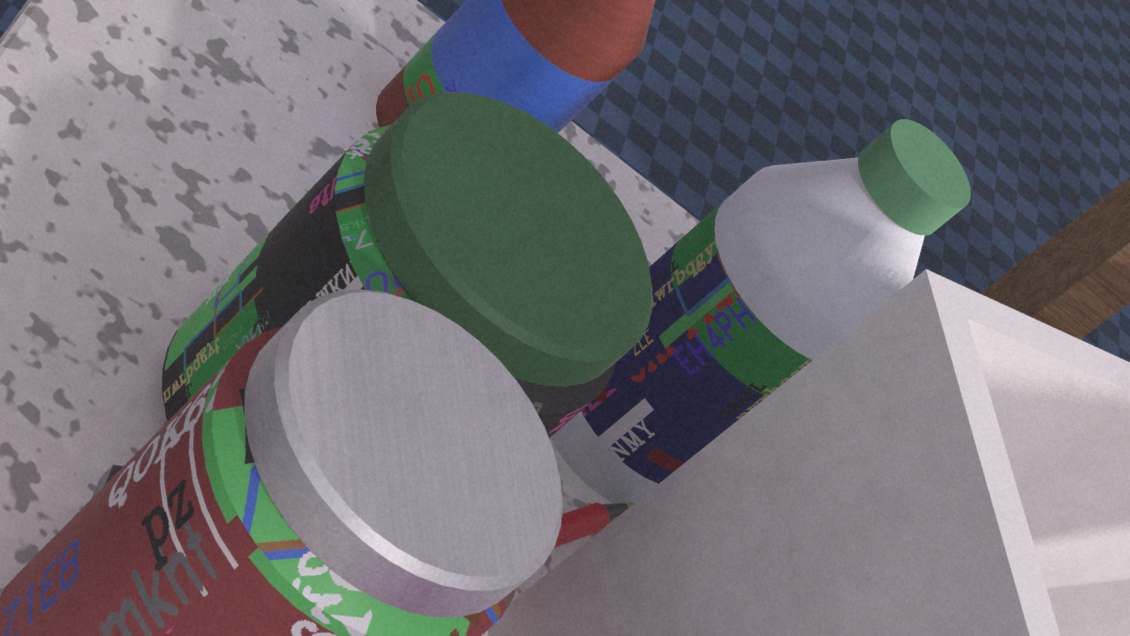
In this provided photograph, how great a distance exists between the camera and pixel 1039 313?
98.97 inches

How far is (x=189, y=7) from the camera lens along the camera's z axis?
0.72m

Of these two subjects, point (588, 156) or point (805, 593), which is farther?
point (588, 156)

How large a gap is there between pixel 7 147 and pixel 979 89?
274.8cm

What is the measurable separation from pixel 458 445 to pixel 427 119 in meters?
0.12

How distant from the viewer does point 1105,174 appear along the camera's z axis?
3.38 metres

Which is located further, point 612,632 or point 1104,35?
point 1104,35

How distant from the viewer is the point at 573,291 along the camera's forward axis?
57.4 centimetres

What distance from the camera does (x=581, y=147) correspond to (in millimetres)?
813

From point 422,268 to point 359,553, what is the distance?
4.22 inches

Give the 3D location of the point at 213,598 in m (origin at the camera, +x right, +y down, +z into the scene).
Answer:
(-0.070, 0.056, 0.475)

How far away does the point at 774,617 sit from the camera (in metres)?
0.56

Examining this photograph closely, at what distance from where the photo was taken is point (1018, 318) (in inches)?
22.34

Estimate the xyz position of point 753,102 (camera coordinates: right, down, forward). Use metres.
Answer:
(0.224, -0.256, 2.852)

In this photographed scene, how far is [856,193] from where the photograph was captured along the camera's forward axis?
2.150 ft

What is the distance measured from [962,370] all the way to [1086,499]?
0.10m
